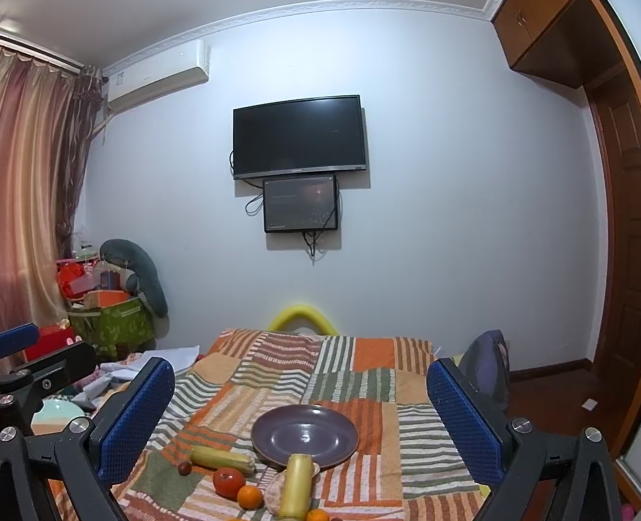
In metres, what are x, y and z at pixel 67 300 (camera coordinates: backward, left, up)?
(-1.336, 1.549, -0.222)

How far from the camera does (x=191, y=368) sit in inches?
27.55

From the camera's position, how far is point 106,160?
5.714 feet

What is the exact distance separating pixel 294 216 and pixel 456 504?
142.1 cm

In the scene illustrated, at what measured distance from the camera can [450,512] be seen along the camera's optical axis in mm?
272

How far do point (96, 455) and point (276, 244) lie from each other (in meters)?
1.61

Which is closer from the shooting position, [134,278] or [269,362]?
[269,362]

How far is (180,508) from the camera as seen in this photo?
10.62 inches

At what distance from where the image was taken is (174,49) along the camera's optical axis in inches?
58.18

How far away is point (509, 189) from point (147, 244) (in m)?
2.27

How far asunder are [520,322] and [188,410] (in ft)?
5.95

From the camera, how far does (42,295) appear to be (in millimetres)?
1229

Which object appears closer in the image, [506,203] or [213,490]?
[213,490]

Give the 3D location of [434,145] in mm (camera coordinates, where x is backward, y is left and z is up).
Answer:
(-1501, -638, 642)

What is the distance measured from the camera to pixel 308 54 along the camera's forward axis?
152.9 centimetres

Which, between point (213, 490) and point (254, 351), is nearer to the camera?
point (213, 490)

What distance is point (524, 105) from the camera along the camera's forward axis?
54.89 inches
